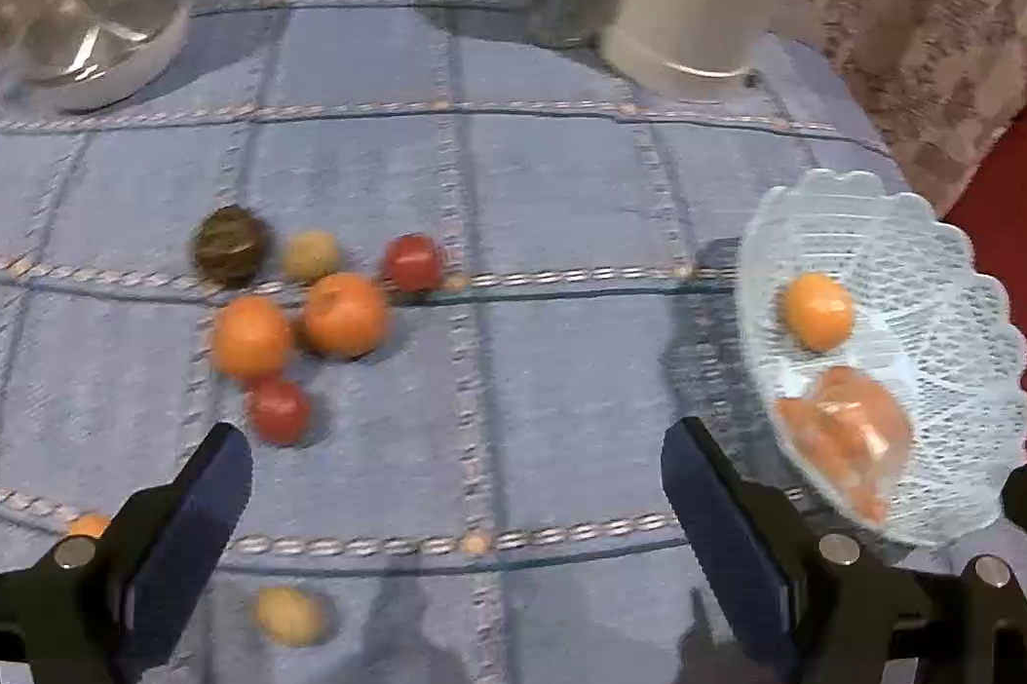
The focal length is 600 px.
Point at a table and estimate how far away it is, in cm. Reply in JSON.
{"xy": [560, 208], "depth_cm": 33.4}
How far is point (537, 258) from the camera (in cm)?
31.6
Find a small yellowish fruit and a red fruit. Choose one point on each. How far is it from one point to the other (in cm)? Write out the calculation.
Small yellowish fruit: at (309, 256), depth ~ 28.7 cm
Red fruit: at (411, 261), depth ~ 28.8 cm
Difference across the image ~ 5.0 cm
Depth difference = 28.8 - 28.7 = 0.1 cm
Total distance = sqrt(difference across the image**2 + depth difference**2) = sqrt(5.0**2 + 0.1**2) = 5.0 cm
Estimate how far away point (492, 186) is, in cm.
33.9
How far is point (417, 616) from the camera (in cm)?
21.6
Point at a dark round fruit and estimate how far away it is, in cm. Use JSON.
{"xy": [234, 247], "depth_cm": 28.7}
